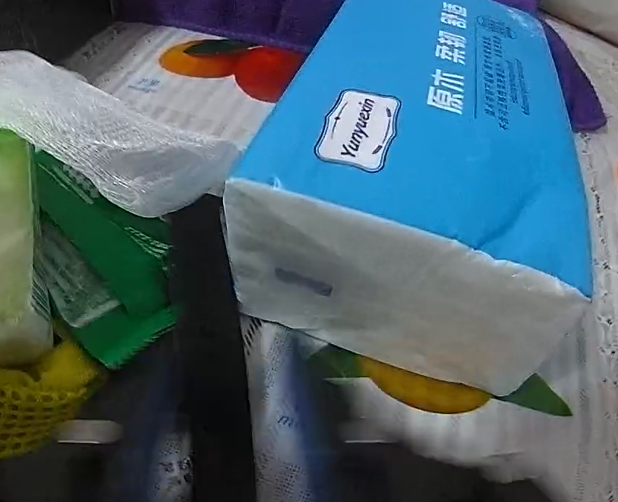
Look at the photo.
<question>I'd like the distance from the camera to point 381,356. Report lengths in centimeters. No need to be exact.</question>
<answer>~13 centimeters</answer>
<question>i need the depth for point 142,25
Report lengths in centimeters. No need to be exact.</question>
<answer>~25 centimeters</answer>
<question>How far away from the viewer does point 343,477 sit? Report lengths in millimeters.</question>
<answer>~72 millimeters</answer>
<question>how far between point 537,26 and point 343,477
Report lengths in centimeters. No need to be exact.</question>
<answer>~19 centimeters</answer>
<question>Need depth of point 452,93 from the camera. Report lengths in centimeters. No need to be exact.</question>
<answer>~12 centimeters</answer>
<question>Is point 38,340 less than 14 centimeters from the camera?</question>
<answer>Yes</answer>
